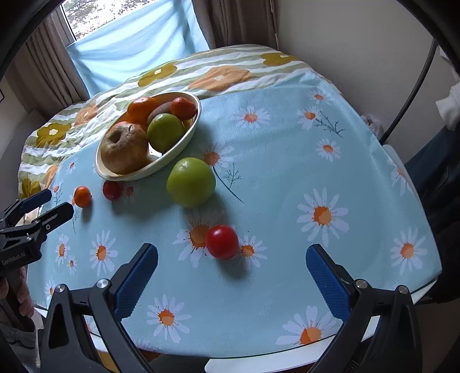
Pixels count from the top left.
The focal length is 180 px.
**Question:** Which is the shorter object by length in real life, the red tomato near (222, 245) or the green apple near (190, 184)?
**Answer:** the red tomato

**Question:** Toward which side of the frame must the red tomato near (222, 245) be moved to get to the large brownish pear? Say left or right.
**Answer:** left

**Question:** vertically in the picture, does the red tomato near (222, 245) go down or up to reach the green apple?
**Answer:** up

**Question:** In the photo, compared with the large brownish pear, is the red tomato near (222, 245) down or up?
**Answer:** down

